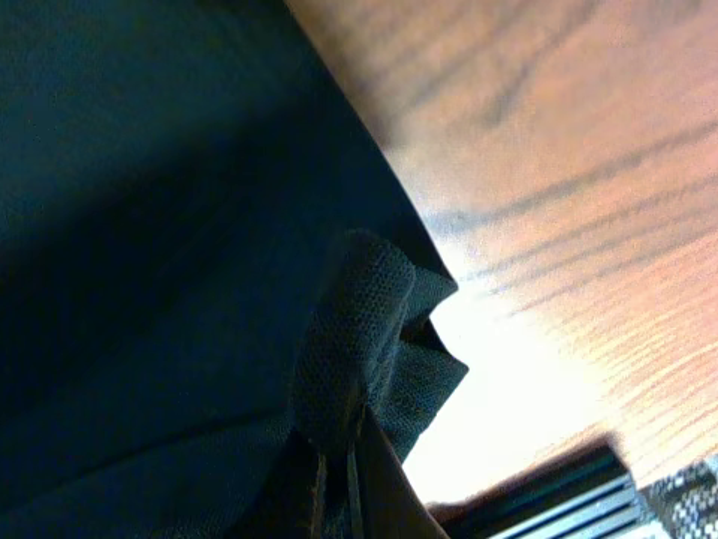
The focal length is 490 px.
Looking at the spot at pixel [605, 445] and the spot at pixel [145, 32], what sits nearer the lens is the spot at pixel [145, 32].
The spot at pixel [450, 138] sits 18 centimeters from the camera.
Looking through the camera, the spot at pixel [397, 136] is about 17 centimeters away.
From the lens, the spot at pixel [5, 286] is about 17 centimeters away.
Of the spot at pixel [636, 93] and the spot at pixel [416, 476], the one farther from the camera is the spot at pixel [416, 476].
